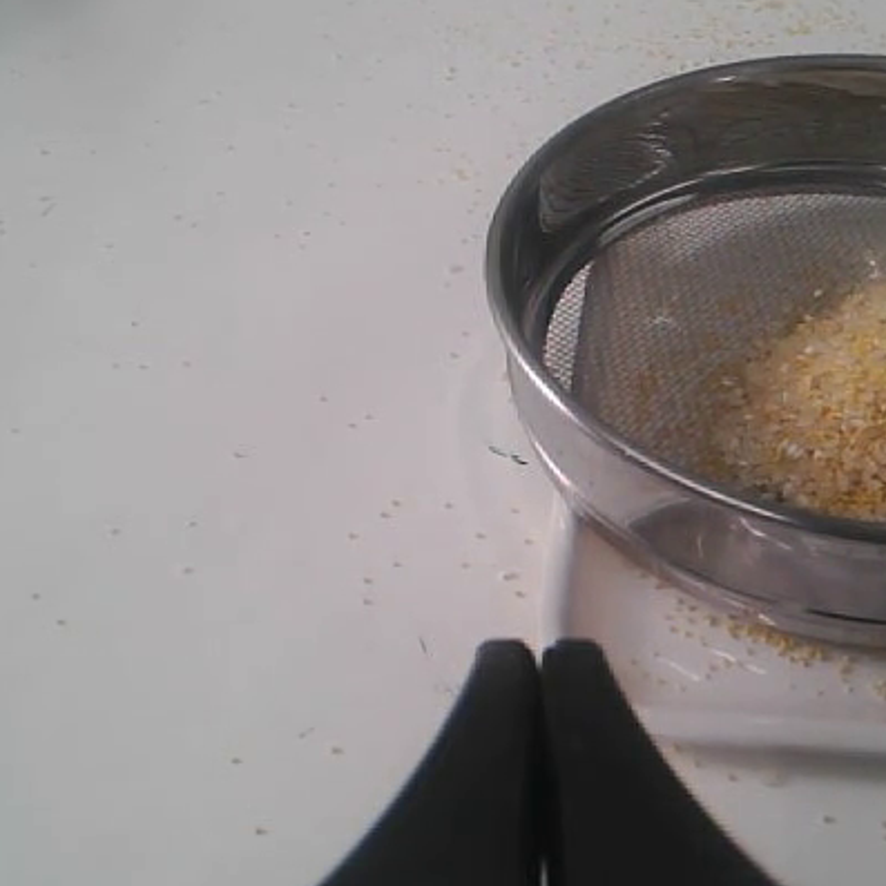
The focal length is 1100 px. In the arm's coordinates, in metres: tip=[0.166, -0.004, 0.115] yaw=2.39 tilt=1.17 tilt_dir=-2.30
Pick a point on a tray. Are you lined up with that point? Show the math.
Tray: at (882, 690)
Spot straight below the gripper: below the picture
Offset right in the picture ≈ 0.076 m
Offset up in the picture ≈ 0.081 m
Picture right, in the arm's axes = (cos(yaw), sin(yaw)) = (cos(2.39), sin(2.39)) = (-0.731, 0.683)
Picture up, in the arm's axes = (-sin(yaw), cos(yaw)) = (-0.683, -0.731)
Move = offset right × picture right + offset up × picture up = 0.076 × (-0.731, 0.683) + 0.081 × (-0.683, -0.731) = (-0.111, -0.007) m
New position = tip + move = (0.166, -0.004) + (-0.111, -0.007) = (0.055, -0.011) m
Distance to move = √((-0.111)² + (-0.007)²) = 0.111 m
Lined up (within 0.02 m)? 0.111 ≥ 0.02, so no
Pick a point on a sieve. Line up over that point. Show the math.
Sieve: at (570, 420)
Spot straight below the gripper: below the picture
Offset right in the picture ≈ 0.006 m
Offset up in the picture ≈ 0.126 m
Picture right, in the arm's axes = (cos(yaw), sin(yaw)) = (cos(2.39), sin(2.39)) = (-0.731, 0.683)
Picture up, in the arm's axes = (-sin(yaw), cos(yaw)) = (-0.683, -0.731)
Move = offset right × picture right + offset up × picture up = 0.006 × (-0.731, 0.683) + 0.126 × (-0.683, -0.731) = (-0.090, -0.088) m
New position = tip + move = (0.166, -0.004) + (-0.090, -0.088) = (0.076, -0.092) m
Distance to move = √((-0.090)² + (-0.088)²) = 0.126 m
Already lined up (within 0.02 m)? 0.126 ≥ 0.02, so no
